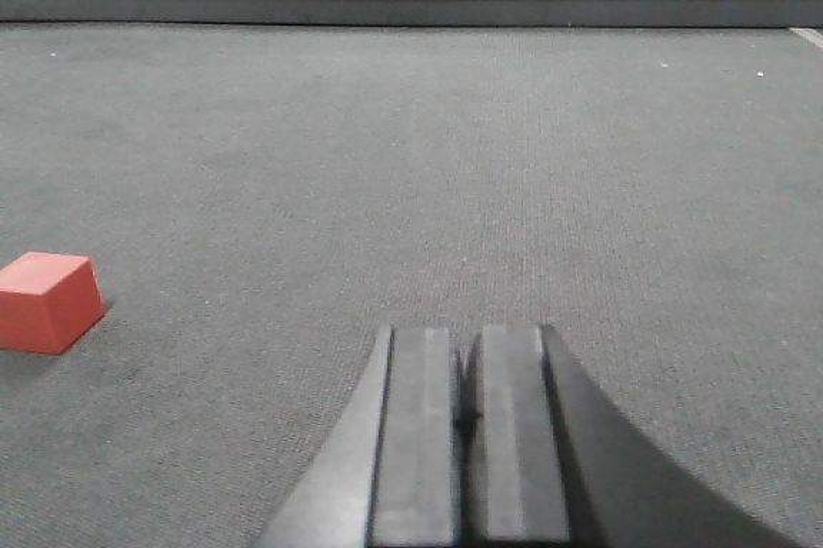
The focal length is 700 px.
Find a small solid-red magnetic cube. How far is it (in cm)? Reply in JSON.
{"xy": [49, 290], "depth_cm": 33.1}
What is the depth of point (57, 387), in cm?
31.9
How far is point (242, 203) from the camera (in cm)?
48.6
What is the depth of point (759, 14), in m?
0.90
